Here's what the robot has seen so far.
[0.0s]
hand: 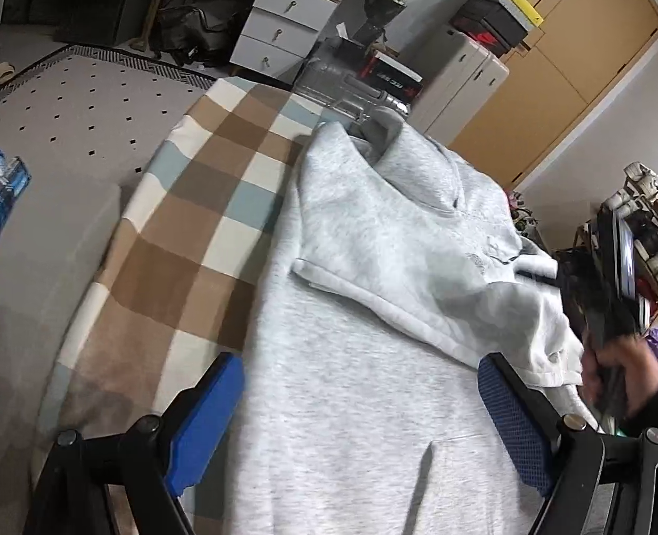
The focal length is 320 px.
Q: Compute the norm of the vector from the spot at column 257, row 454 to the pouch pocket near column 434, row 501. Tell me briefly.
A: Roughly 16.4 centimetres.
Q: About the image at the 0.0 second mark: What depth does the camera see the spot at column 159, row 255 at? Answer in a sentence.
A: I'd say 24.2 centimetres.
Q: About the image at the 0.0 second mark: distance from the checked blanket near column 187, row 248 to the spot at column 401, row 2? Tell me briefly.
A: Roughly 160.4 centimetres.
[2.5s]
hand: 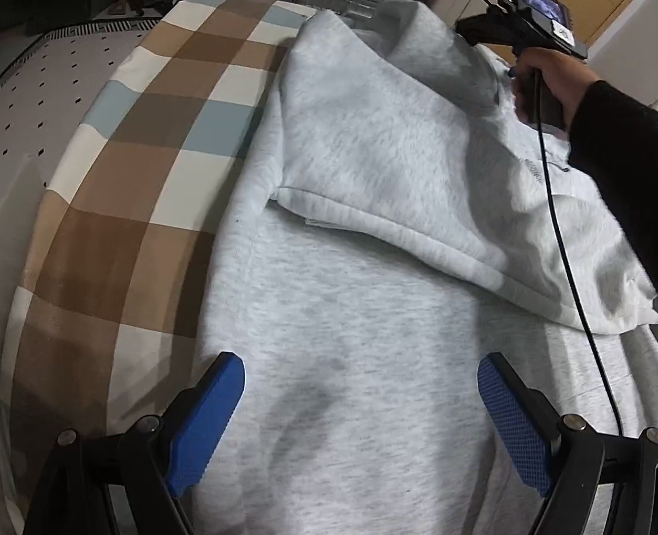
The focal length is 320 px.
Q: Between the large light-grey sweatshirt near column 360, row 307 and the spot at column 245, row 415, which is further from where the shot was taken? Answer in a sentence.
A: The large light-grey sweatshirt near column 360, row 307 sits farther back.
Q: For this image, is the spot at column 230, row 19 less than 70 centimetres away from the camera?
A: yes
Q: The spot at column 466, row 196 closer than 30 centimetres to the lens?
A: yes
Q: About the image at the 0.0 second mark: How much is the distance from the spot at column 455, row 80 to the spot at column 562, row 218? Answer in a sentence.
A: I'd say 123.8 centimetres.
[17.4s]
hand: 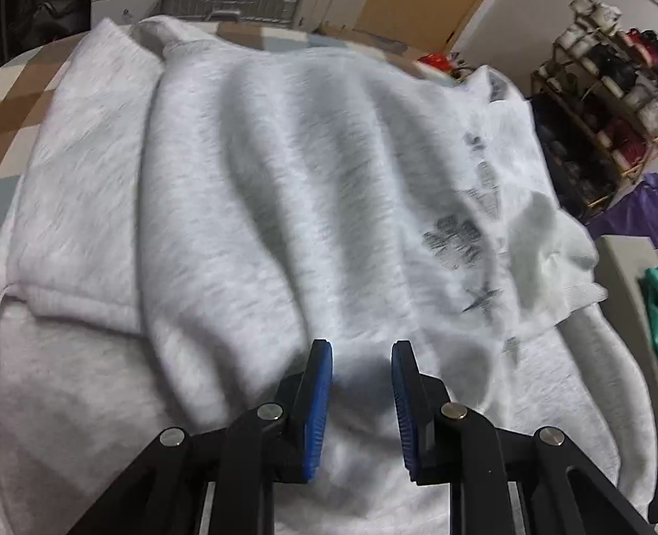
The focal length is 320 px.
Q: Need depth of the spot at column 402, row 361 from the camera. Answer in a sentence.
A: Its depth is about 9.7 centimetres.
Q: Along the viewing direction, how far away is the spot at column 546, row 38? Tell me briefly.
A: Roughly 115.7 centimetres from the viewpoint.
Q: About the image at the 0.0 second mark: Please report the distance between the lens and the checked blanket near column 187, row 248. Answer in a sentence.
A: The camera is 26.3 centimetres from the checked blanket near column 187, row 248.
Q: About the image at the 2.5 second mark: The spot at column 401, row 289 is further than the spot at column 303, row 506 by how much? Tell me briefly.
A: Estimated 6.8 centimetres.
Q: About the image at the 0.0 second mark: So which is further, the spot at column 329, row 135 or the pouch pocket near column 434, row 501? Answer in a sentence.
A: The spot at column 329, row 135 is the more distant one.
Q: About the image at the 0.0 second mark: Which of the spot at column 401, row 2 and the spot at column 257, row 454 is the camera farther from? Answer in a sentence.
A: The spot at column 401, row 2 is further away.
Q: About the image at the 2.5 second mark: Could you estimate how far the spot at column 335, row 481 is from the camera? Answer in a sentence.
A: It's about 13.8 centimetres away.
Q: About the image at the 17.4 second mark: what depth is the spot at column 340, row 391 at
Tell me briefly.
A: 10.4 centimetres from the camera.
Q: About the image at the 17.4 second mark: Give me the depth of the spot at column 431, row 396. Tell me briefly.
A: 8.5 centimetres, roughly.
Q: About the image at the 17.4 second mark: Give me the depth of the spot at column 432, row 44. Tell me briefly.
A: Somewhere near 168.3 centimetres.
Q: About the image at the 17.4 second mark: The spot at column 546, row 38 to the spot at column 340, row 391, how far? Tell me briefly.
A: About 204.2 centimetres, straight-line.
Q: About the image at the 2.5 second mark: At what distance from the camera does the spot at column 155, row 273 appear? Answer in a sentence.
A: The camera is 16.3 centimetres from the spot at column 155, row 273.
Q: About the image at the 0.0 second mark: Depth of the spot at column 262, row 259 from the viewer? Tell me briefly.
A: Estimated at 29.6 centimetres.
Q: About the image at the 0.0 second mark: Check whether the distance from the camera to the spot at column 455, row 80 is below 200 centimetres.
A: yes
